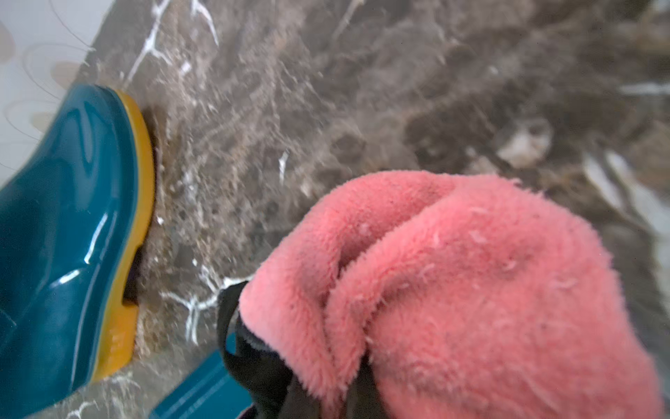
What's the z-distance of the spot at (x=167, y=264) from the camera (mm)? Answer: 191 mm
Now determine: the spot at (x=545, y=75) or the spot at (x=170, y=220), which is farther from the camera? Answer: The spot at (x=170, y=220)
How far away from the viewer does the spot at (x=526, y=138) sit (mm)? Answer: 82 mm
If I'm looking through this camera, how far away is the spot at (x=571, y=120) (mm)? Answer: 77 mm
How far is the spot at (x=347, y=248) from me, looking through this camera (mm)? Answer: 84 mm
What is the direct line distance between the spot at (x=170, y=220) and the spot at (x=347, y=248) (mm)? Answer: 174 mm
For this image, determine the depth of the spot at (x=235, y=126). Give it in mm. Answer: 154 mm
